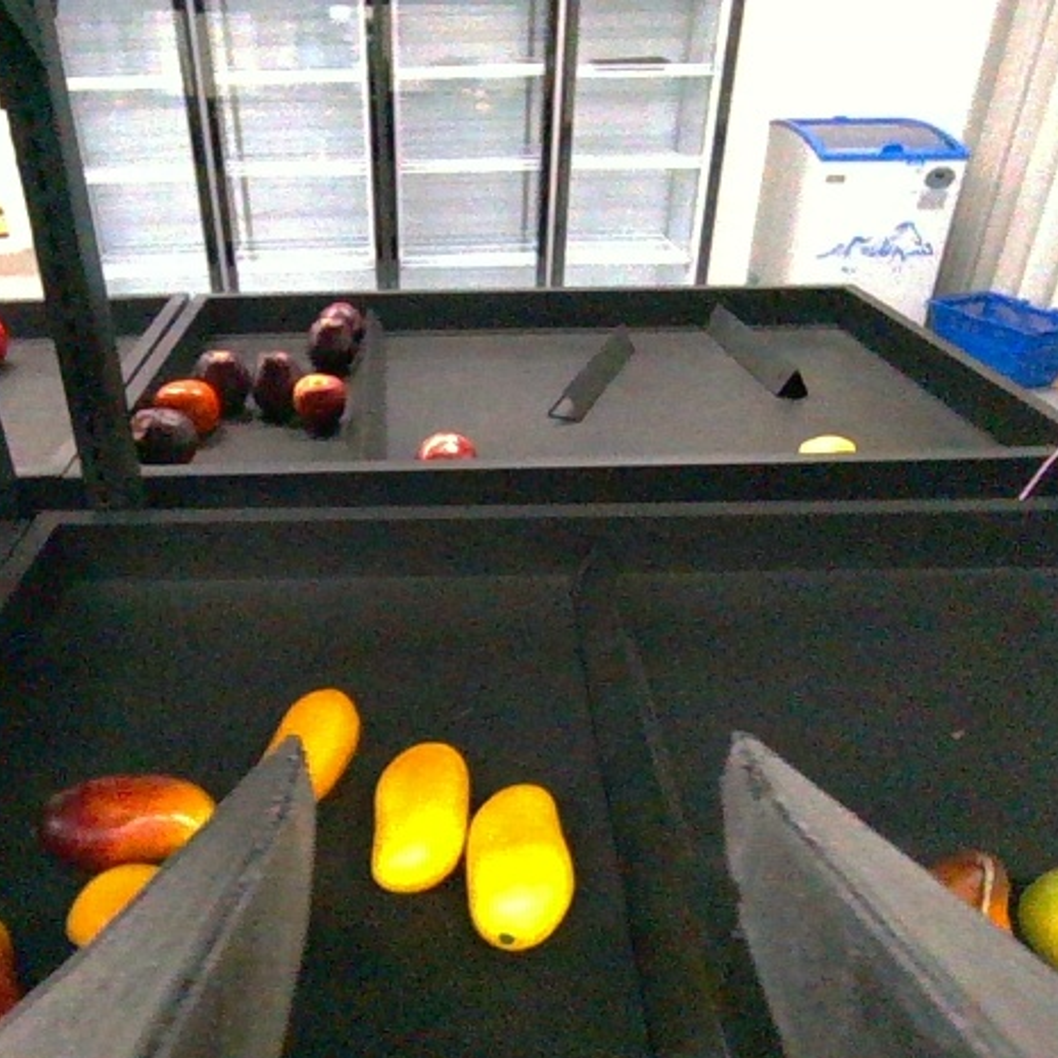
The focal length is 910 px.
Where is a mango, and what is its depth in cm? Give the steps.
Pixel: (422, 790)
Opposite edges: (376, 815), (467, 821)
Size in the image = √((467 - 376)² + (821 - 815)²) = 91 px
Actual size ≈ 6.0 cm
Distance = focal length × actual size / size in the image = 910 × 6.0 / 91 = 60.0 cm
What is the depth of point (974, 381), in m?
1.20
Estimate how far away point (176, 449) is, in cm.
110.8
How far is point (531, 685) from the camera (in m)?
0.76
